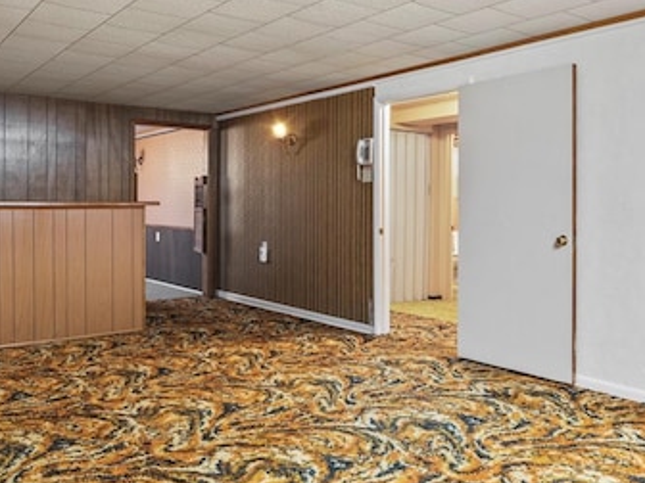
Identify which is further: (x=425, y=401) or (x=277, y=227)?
(x=277, y=227)

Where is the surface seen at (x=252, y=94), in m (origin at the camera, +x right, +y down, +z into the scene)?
(-0.72, -1.51, 6.59)

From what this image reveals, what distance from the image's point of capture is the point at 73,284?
213 inches

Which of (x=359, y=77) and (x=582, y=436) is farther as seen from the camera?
(x=359, y=77)

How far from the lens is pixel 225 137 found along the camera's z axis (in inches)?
309

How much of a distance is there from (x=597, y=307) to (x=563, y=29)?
1780mm

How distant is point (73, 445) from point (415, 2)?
9.53ft

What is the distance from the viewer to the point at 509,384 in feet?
14.0

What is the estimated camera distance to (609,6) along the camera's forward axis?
3.75m

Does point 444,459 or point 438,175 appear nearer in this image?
point 444,459

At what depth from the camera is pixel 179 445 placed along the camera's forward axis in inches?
121

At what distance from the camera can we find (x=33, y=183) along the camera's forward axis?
673 cm

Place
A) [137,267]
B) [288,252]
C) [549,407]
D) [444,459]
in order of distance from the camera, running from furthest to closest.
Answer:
[288,252], [137,267], [549,407], [444,459]

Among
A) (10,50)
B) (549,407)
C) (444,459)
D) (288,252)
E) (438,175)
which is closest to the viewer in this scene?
(444,459)

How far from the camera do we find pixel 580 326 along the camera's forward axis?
4.25 m

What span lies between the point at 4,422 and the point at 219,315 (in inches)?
133

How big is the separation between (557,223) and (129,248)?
3.50 meters

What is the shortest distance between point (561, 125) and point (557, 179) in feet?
1.14

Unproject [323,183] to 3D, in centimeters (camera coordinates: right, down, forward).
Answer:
(0, -58, 635)

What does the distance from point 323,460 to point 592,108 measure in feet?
8.97

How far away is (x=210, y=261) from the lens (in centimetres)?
791

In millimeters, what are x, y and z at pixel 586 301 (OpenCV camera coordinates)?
(1654, 373, 4218)

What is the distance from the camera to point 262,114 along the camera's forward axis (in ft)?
23.5
